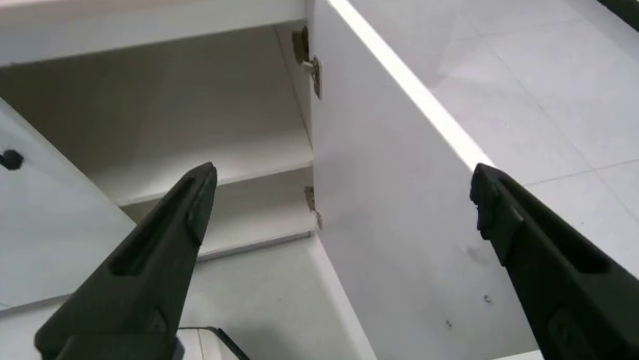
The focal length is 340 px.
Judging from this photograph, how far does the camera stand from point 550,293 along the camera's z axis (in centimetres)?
8.1

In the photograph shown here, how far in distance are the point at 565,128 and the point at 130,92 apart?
135.6 centimetres

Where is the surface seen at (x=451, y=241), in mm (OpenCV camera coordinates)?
(105, 50, 271)

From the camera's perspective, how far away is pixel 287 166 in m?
0.643

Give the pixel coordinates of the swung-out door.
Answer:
[408,203]

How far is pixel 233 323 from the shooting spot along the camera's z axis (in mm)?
862

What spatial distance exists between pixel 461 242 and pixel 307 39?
30.7cm

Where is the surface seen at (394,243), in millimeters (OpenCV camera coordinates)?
(86, 74, 394)

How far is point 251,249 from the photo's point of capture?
3.158ft

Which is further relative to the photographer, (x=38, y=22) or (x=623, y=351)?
(x=38, y=22)

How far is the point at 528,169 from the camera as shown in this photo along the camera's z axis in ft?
3.605

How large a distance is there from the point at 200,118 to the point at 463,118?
920 mm

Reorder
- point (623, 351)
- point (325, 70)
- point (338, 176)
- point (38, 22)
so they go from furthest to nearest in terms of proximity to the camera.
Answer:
point (338, 176) → point (325, 70) → point (38, 22) → point (623, 351)

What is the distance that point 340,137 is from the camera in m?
0.438

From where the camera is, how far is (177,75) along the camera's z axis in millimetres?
777

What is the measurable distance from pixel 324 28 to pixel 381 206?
0.203 m

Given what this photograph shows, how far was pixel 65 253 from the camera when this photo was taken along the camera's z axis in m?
0.655
